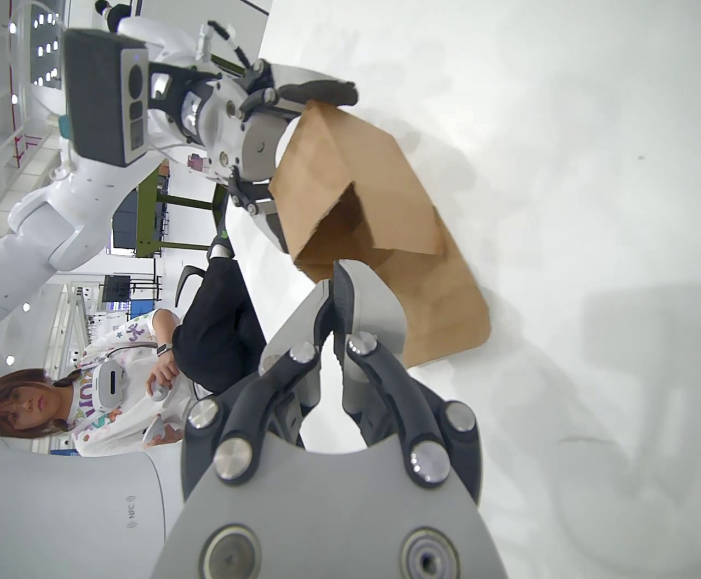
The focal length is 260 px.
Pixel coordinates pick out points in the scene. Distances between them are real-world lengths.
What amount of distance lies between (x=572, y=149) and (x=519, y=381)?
0.126 metres

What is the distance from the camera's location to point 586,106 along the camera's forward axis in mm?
117

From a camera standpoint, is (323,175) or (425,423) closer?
(425,423)

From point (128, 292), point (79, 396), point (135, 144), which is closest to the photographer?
point (135, 144)

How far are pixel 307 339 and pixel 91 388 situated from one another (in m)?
1.079

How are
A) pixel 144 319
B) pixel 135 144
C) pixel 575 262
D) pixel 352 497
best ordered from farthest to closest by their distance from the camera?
pixel 144 319
pixel 135 144
pixel 575 262
pixel 352 497

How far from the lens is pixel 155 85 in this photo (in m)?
0.197

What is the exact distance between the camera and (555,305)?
13.0cm

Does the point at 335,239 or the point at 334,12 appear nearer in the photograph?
the point at 335,239

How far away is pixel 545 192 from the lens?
5.23 inches

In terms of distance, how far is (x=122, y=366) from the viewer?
0.802 meters

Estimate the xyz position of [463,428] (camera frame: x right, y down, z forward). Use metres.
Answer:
(0.030, 0.039, 0.063)

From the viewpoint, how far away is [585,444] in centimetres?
11.7

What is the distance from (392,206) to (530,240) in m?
0.079

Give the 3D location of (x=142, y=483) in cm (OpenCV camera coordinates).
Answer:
(-28.2, 29.3, 33.0)

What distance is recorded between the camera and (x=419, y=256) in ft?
0.643

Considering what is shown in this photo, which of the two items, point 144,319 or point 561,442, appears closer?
point 561,442

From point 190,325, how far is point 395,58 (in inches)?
25.09

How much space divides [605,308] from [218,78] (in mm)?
313

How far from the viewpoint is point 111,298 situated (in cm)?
455.4

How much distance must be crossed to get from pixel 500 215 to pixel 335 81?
0.128 meters

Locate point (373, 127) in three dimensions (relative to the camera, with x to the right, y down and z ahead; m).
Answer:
(0.020, -0.107, 0.188)

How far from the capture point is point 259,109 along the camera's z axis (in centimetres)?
17.9
